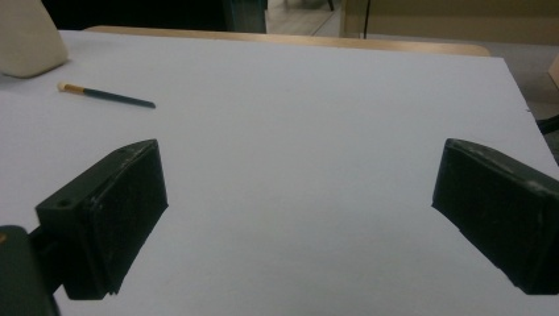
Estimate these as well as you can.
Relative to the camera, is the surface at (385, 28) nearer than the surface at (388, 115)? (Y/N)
N

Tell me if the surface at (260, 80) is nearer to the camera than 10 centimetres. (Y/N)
N

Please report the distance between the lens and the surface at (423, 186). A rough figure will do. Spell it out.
nineteen centimetres

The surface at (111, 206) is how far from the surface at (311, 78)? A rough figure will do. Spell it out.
thirty centimetres

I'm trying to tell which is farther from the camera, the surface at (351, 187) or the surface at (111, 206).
the surface at (351, 187)

